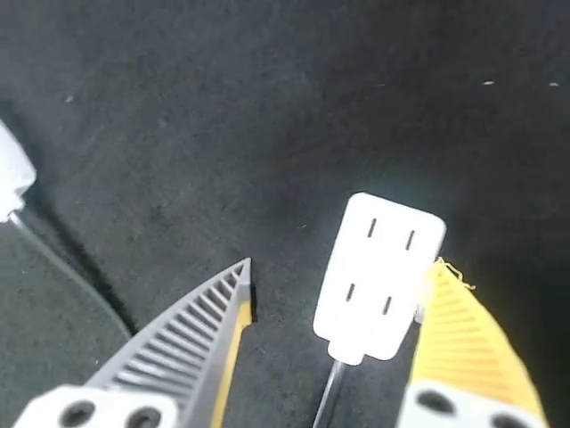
> Does the camera see point <81, 281> at a greater distance than point <517, 343>?
Options: No | Yes
Yes
> Where along the depth axis is point <397, 206>, counting from the camera?
Options: 28 cm | 6 cm | 61 cm | 13 cm
13 cm
> What is the depth value of point <87, 348>?
Options: 17 cm | 10 cm | 6 cm
17 cm
> point <199, 414> or point <167, 146> nearer to camera
Options: point <199, 414> | point <167, 146>
point <199, 414>
> How far is point <113, 284> from where the picture was taken?
Options: 17 cm | 9 cm
17 cm
> What's the 3D distance point <397, 206> to point <113, 284>?
Options: 20 cm | 12 cm | 36 cm | 7 cm
12 cm
